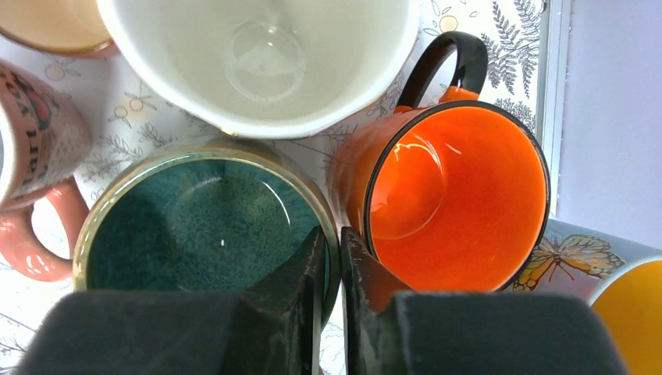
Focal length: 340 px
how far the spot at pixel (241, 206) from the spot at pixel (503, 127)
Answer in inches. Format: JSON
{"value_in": 4.9}
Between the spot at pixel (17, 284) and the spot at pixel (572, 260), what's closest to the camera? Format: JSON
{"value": "spot at pixel (572, 260)"}
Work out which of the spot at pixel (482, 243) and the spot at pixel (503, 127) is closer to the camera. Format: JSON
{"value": "spot at pixel (503, 127)"}
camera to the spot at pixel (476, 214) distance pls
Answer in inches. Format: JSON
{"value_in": 7.3}
